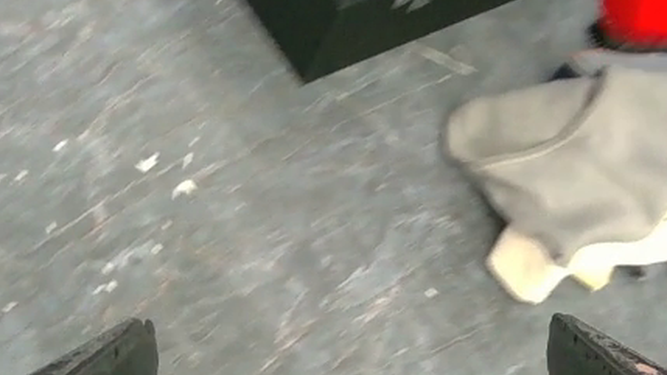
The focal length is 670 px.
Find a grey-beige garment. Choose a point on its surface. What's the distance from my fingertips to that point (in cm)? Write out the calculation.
Where the fingertips would meet: pixel (350, 333), depth ≈ 14.9 cm
Grey-beige garment: pixel (583, 153), depth ≈ 44.0 cm
Ahead = object depth − fingertip depth = 44.0 − 14.9 = 29.1 cm
Right of the fingertips ≈ 14.9 cm
Down from the fingertips ≈ -8.2 cm
Total distance = √(ahead² + right² + down²) = √(29.1² + 14.9² + (-8.2)²) = 33.7 cm
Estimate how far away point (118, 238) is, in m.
0.356
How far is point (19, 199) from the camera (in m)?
0.343
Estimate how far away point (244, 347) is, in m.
0.359
